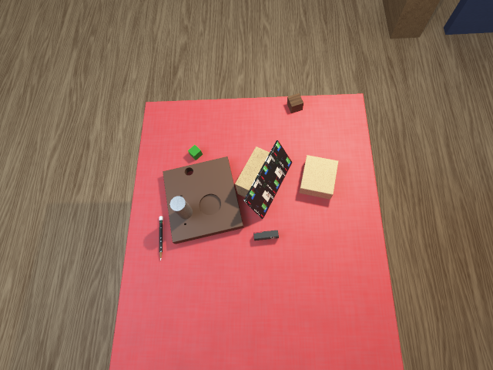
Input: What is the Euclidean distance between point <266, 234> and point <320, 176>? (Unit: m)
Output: 0.167 meters
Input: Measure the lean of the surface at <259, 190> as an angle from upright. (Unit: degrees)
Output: 27°
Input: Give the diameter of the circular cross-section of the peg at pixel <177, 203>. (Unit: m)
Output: 0.031 meters
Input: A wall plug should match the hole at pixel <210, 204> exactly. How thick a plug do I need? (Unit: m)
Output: 0.048 meters
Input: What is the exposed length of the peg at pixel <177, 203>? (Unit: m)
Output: 0.063 meters
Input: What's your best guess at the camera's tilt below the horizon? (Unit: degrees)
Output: 69°
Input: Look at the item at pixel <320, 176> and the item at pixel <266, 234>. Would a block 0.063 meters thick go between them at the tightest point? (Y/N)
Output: Y
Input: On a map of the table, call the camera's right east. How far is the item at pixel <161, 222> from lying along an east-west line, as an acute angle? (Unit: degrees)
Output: 85°
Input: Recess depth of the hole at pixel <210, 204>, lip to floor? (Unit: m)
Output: 0.006 meters
